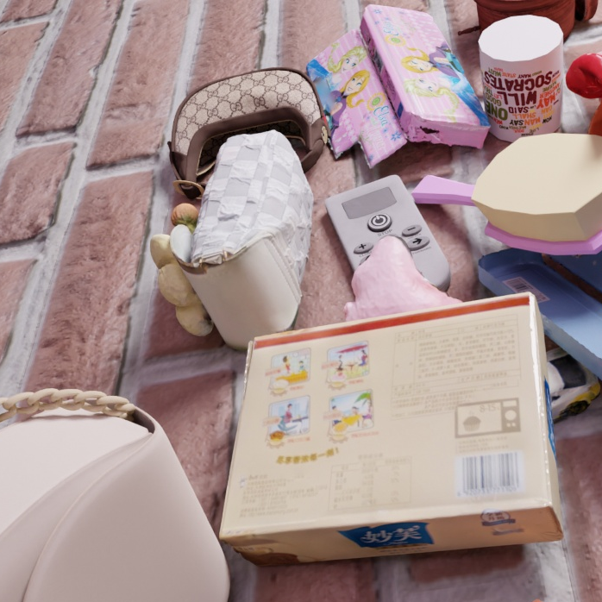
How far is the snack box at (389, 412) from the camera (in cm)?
51.9
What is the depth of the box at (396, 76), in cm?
80.8
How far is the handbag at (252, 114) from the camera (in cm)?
78.4
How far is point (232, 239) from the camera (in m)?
0.598
